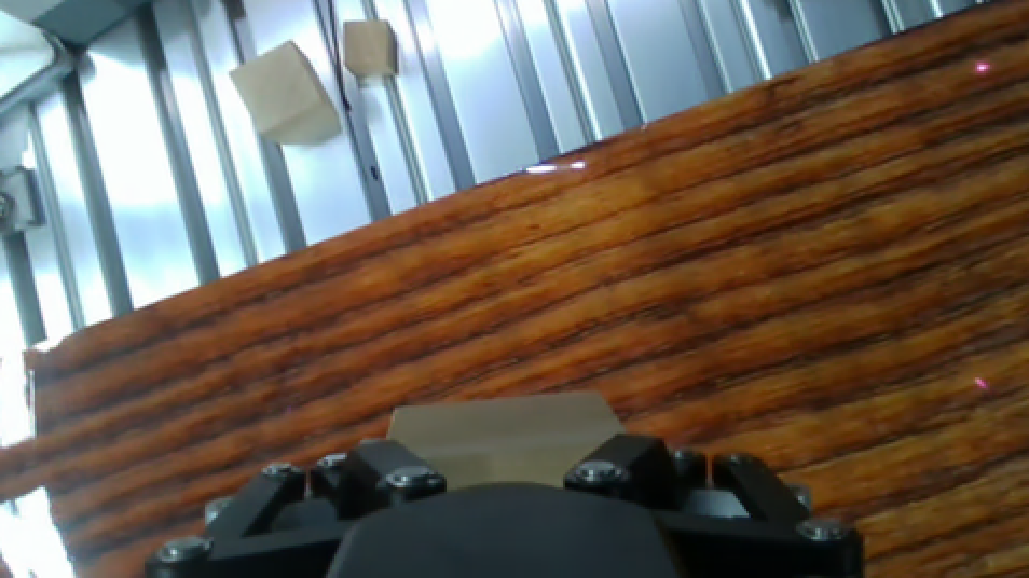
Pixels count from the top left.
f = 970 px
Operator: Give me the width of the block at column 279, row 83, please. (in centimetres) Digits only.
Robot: 3
